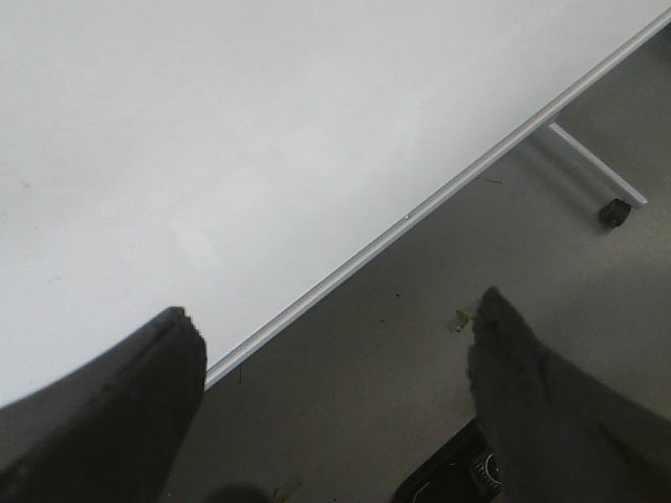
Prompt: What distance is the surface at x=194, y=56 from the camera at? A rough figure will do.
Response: 33 cm.

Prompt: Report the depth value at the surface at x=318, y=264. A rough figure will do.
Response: 46 cm.

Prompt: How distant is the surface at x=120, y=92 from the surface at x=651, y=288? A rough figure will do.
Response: 120 cm.

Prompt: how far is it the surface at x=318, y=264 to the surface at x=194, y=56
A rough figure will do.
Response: 21 cm.

